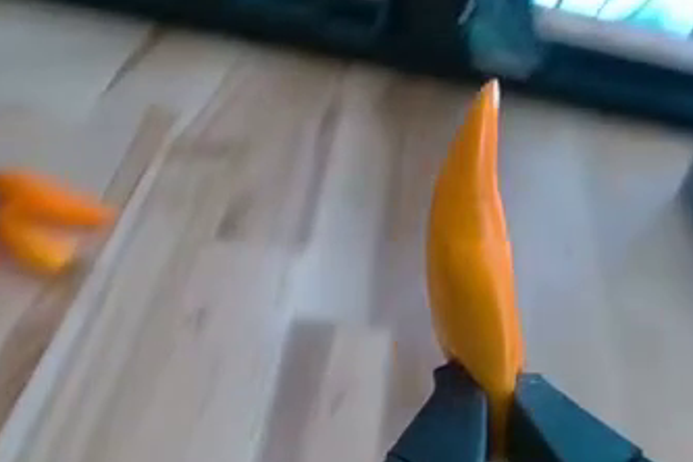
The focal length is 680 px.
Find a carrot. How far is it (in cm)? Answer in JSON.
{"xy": [473, 273], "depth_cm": 10.6}
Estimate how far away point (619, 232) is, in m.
0.386
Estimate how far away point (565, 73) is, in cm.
46.8
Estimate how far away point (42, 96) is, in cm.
36.0
